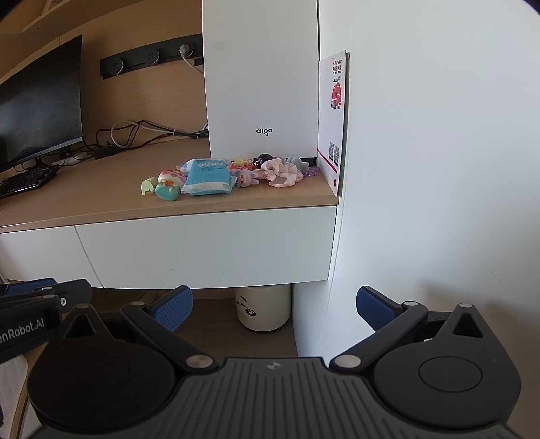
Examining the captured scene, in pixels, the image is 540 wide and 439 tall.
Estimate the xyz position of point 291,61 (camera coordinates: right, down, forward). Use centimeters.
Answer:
(3.0, -30.5, 38.1)

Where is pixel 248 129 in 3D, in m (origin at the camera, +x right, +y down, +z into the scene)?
(-0.051, -0.189, 0.448)

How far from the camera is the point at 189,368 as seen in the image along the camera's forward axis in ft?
0.174

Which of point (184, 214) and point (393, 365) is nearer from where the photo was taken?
point (393, 365)

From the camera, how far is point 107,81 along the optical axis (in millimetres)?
682

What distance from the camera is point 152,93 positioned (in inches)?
29.38

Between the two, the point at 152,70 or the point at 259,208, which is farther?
the point at 152,70

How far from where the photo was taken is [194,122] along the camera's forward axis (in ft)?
2.726

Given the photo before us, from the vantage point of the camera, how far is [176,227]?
1.253ft

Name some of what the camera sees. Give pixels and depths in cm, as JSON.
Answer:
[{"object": "white drawer", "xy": [205, 248], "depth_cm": 40.8}, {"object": "wall", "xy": [438, 168], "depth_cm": 15.1}, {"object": "pink scrunchie", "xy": [282, 176], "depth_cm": 39.1}, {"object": "blue tissue pack", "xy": [206, 176], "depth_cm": 35.9}, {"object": "white bin", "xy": [264, 308], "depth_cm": 95.7}, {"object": "teal toy", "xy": [167, 192], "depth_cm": 35.8}]

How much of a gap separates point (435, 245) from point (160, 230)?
1.244 ft

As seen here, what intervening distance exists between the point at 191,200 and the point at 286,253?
0.177 meters

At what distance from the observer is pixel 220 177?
366 mm

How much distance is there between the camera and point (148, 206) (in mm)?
362

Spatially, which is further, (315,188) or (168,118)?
(168,118)

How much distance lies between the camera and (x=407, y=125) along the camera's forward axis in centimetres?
18.1

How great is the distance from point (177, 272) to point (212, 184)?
0.185 meters

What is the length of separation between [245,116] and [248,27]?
175 millimetres
